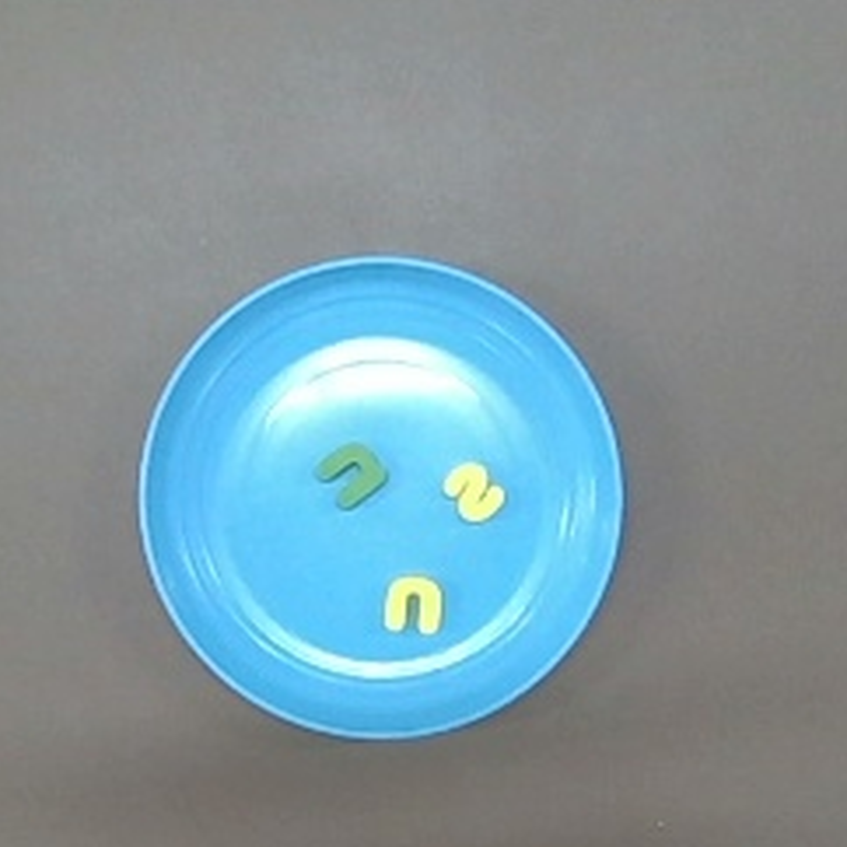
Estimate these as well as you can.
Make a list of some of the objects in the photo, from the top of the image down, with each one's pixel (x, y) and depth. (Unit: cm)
1. yellow letter: [477, 495], 56.9 cm
2. blue plate: [383, 498], 57.3 cm
3. yellow letter: [425, 593], 57.5 cm

